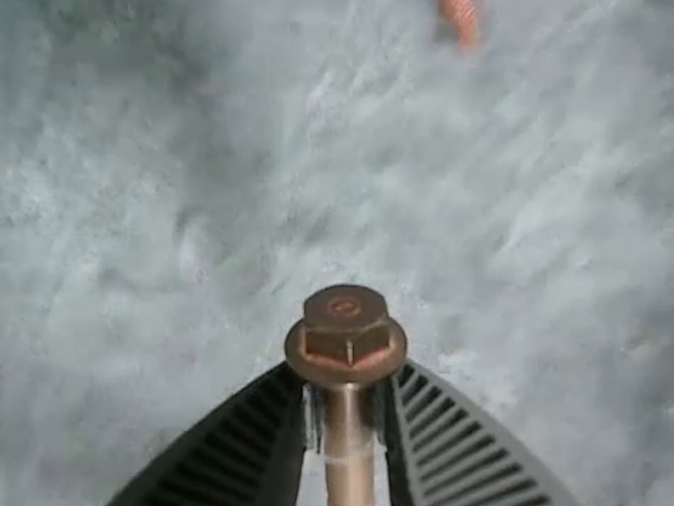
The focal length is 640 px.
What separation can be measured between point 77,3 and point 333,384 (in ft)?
0.489

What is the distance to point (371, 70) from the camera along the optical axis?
0.195m

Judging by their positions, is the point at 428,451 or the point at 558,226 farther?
the point at 558,226

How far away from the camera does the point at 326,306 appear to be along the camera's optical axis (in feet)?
0.390

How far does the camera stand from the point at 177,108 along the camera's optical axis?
0.200 metres

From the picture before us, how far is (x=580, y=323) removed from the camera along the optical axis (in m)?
0.206

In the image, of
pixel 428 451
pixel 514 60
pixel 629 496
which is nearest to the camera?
pixel 428 451

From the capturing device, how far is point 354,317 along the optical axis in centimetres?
11.5

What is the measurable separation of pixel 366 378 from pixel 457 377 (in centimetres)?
10.8

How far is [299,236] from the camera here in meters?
0.205

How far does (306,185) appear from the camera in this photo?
0.202m

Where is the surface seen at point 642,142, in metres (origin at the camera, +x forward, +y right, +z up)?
(0.195, 0.094, 0.034)

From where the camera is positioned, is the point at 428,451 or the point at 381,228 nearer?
the point at 428,451

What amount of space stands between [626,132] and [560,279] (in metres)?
0.049

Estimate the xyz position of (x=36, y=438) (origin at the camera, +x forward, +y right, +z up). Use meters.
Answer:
(0.218, -0.100, -0.062)

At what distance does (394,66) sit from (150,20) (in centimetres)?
7.4

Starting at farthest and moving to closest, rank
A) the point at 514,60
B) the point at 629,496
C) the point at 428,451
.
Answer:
the point at 629,496 > the point at 514,60 > the point at 428,451

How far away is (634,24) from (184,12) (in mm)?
134

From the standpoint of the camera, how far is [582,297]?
20.5cm

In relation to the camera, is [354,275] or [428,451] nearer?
[428,451]

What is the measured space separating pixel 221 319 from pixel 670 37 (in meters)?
0.163

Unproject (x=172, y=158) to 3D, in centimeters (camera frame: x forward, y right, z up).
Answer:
(20.3, -5.1, 2.9)

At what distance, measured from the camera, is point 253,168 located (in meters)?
0.202
